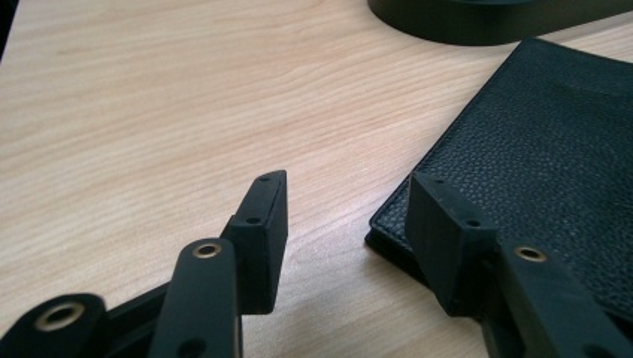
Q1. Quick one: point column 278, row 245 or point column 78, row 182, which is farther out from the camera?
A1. point column 78, row 182

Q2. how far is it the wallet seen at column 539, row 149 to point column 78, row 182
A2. 22.8 centimeters

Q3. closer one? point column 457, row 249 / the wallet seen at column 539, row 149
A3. point column 457, row 249

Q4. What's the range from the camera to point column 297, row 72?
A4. 22.0 centimeters

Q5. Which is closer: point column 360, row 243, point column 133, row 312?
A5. point column 133, row 312

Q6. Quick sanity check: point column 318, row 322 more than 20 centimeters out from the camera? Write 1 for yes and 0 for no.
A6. 0

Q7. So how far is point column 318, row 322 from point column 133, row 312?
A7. 7.3 centimeters

